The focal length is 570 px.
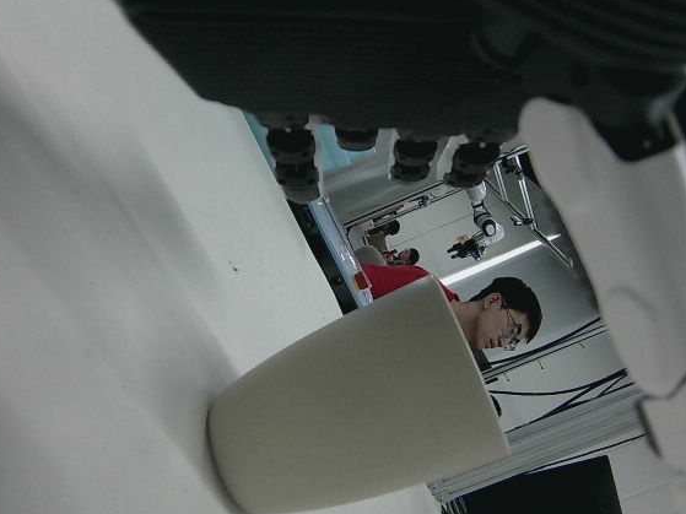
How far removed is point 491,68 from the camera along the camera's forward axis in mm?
81

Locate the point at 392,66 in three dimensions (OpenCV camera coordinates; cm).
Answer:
(0.7, -2.7, 8.2)

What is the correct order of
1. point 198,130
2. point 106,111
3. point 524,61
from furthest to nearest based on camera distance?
point 198,130 → point 106,111 → point 524,61

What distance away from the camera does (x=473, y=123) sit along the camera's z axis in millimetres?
91

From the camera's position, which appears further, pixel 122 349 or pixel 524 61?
pixel 122 349

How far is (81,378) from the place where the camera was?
163mm

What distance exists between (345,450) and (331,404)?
0.055ft

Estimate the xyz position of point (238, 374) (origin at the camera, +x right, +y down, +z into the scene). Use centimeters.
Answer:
(-5.2, 5.9, 28.3)

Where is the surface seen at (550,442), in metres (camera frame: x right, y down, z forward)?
(0.311, 0.278, 0.838)

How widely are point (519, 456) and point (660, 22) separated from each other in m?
0.877

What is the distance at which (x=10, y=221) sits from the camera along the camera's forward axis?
6.33 inches

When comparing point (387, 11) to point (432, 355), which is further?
point (432, 355)

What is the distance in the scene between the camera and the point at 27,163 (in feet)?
0.592

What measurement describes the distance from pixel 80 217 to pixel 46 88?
0.053 metres

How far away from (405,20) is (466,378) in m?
0.136

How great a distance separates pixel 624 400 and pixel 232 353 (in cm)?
74.5

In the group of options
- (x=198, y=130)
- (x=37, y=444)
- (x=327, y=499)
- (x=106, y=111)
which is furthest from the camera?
(x=198, y=130)

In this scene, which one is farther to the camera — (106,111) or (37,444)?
(106,111)

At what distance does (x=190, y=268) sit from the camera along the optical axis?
27.9 cm

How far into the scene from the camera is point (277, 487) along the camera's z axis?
21.0 centimetres

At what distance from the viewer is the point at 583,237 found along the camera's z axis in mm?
79

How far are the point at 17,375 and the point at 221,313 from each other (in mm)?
157

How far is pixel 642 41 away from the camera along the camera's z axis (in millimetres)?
61
